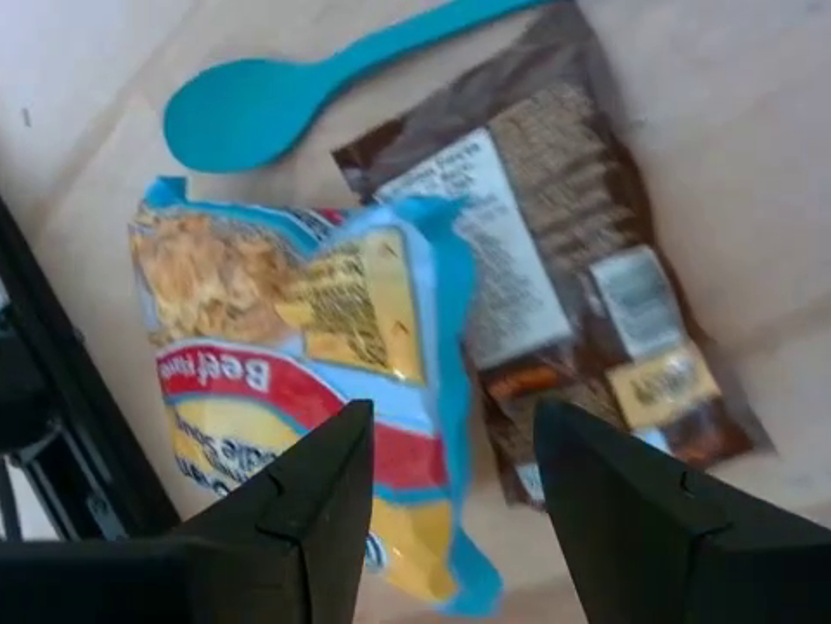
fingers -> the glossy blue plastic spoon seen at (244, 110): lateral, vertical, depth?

6.6 centimeters left, 5.7 centimeters up and 11.8 centimeters forward, gripper frame.

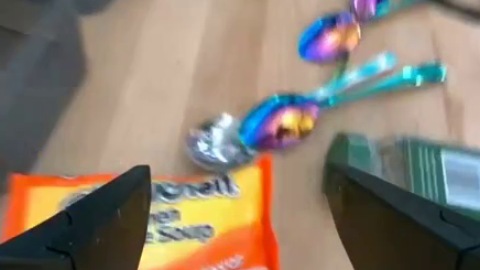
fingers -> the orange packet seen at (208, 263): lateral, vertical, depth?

0.8 centimeters left, 6.5 centimeters down and 3.3 centimeters forward, gripper frame.

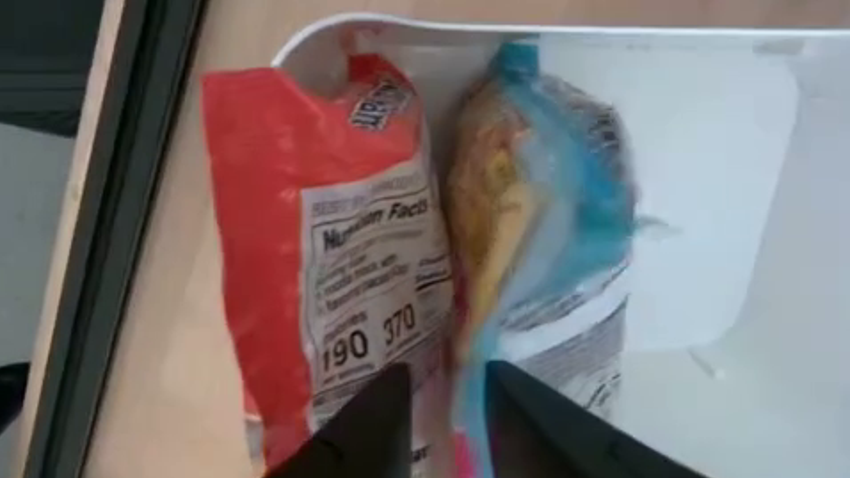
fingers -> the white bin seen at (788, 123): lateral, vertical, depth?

14.1 centimeters right, 3.7 centimeters up and 12.8 centimeters forward, gripper frame.

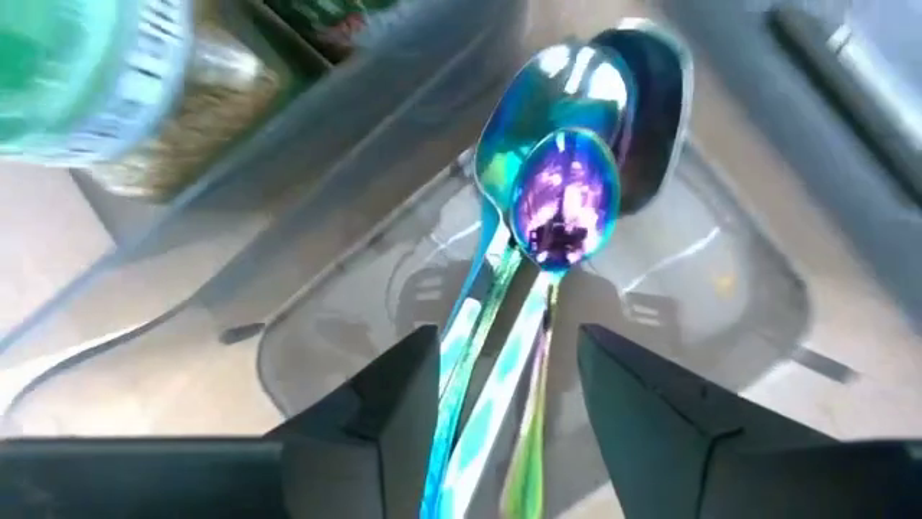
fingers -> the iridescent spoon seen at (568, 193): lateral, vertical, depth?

1.5 centimeters right, 3.1 centimeters up and 1.9 centimeters forward, gripper frame.

